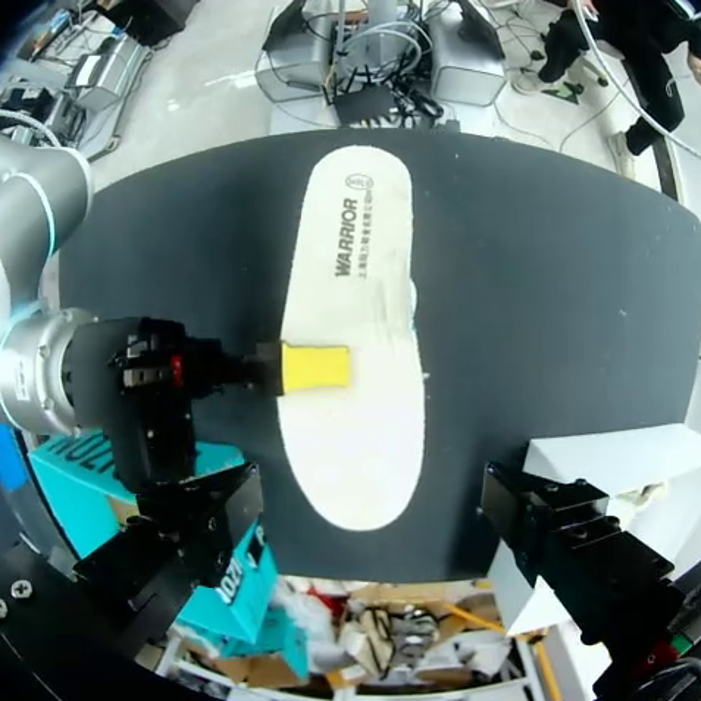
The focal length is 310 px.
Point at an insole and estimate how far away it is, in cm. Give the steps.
Pixel: (354, 338)
Opposite edges: (282, 340), (417, 336)
Apparent span = sqrt((417 - 282)^2 + (340 - 336)^2) = 135 px
Real span: about 7.6 cm
Depth = focal length * real span / apparent span = 310 * 7.6 / 135 = 17.5 cm
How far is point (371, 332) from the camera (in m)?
0.173
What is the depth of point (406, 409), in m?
0.176
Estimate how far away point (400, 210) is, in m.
0.172
